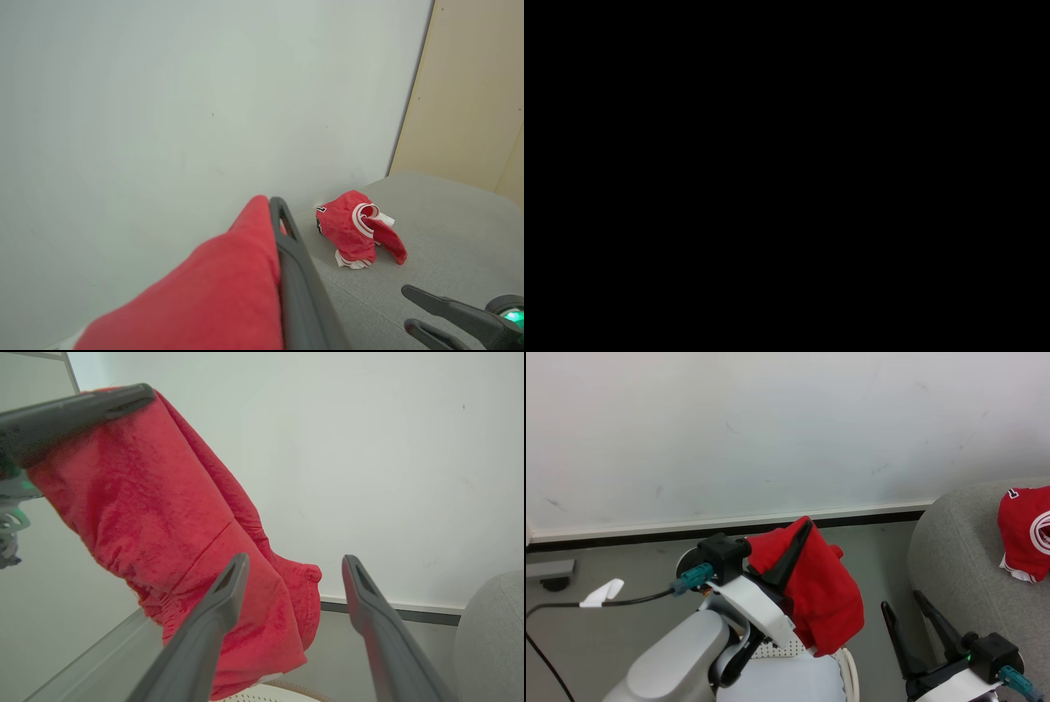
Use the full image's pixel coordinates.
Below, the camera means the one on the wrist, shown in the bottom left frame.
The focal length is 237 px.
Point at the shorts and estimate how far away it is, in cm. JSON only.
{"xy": [173, 522], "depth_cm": 14.1}
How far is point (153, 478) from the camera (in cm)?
14.0
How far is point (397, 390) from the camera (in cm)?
50.9
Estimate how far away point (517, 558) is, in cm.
56.9
